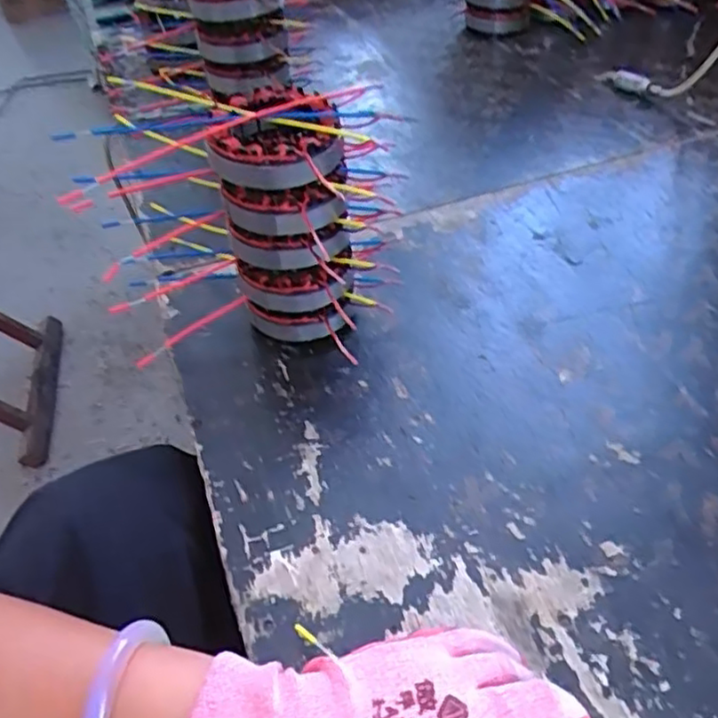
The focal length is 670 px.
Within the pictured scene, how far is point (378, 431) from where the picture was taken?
1.506ft

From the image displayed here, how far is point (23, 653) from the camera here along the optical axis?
0.286 meters

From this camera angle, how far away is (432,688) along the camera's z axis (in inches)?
10.69

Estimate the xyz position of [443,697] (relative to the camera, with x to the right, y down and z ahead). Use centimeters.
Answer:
(3.4, 13.5, 26.9)

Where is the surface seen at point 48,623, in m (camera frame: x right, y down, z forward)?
(-0.143, 0.121, 0.308)

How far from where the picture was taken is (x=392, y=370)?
0.498 m

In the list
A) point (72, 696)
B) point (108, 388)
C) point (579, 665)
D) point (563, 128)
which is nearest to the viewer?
point (72, 696)

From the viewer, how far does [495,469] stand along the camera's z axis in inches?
17.27

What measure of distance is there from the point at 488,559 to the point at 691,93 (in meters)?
0.625

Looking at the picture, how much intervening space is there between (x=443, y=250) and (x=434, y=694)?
0.395m

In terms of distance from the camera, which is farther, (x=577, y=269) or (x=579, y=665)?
(x=577, y=269)

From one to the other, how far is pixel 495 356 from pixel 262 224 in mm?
199

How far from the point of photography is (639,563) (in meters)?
0.389

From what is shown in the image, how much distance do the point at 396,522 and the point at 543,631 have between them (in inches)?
4.02

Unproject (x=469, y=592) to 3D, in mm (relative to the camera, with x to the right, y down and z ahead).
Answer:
(63, 133, 382)

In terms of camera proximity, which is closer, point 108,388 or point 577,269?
point 577,269

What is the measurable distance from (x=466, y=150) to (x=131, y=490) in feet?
1.616

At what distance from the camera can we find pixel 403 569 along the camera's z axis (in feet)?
1.282

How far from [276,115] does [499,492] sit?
28.0 cm

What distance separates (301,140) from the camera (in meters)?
0.406

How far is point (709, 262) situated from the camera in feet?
1.861

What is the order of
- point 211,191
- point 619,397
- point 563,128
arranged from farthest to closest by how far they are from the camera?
point 563,128 → point 211,191 → point 619,397

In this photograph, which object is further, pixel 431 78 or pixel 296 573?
pixel 431 78
